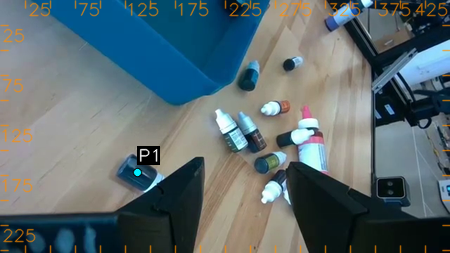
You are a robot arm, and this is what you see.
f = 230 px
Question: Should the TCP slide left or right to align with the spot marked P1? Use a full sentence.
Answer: To bring the tool in line with the spot marked P1, nudge it left.

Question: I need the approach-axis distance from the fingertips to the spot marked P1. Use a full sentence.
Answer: Moving straight along its axis, the tool tip reaches the level of the spot marked P1 after 2.0 inches.

